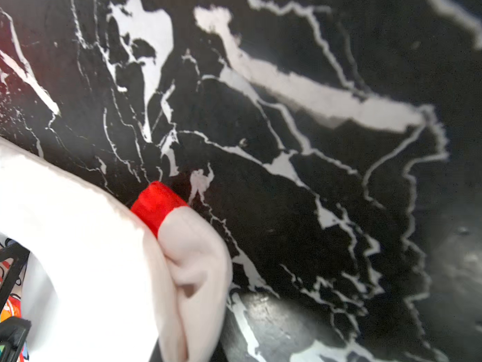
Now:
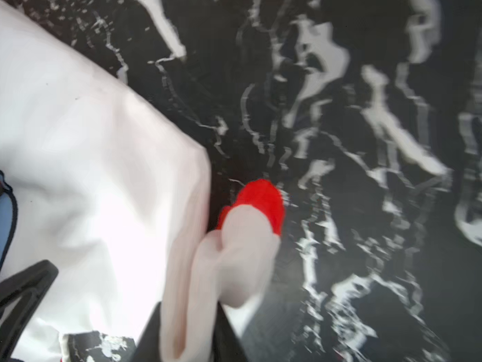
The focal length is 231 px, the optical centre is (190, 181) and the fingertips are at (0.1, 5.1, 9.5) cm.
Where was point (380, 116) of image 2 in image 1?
[244, 72]
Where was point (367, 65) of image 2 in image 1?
[196, 9]
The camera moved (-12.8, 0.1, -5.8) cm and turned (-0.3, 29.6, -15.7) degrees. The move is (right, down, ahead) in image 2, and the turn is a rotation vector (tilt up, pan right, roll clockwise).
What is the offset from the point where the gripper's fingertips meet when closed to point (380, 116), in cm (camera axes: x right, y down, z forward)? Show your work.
Match in image 1: (244, 72)
Lens distortion: small
With the camera's turn undone = (244, 72) rotated by (0.3, -29.6, 15.7) degrees = (151, 74)
Shift in x = 151 - 380 = -229 px
Pixels from centre = 151 - 190 = -39 px
Depth = (focal length * move right - pixels from centre * move ahead) / shift = (231 * (-12.8) - (-39) * (-5.8)) / (-229) = (-2956.8 - 226.2) / (-229) = -3183 / (-229) = 13.9 cm
Right of the camera ~ 11.4 cm
Down from the camera ~ -3.6 cm
Offset = (right, down, depth) - fingertips = (11.4, -3.6, 13.9) - (0.1, 5.1, 9.5) = (11.3, -8.7, 4.4) cm
Would the fingertips close on that exact spot? no
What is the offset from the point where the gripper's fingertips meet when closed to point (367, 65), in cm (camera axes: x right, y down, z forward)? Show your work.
Match in image 1: (196, 9)
Lens distortion: small
With the camera's turn undone = (196, 9) rotated by (0.3, -29.6, 15.7) degrees = (123, -14)
Shift in x = 123 - 367 = -244 px
Pixels from centre = 123 - 190 = -67 px
Depth = (focal length * move right - pixels from centre * move ahead) / shift = (231 * (-12.8) - (-67) * (-5.8)) / (-244) = (-2956.8 - 388.6) / (-244) = -3345.4 / (-244) = 13.7 cm
Right of the camera ~ 10.5 cm
Down from the camera ~ -6.4 cm
Offset = (right, down, depth) - fingertips = (10.5, -6.4, 13.7) - (0.1, 5.1, 9.5) = (10.4, -11.5, 4.2) cm
Would the fingertips close on that exact spot? no
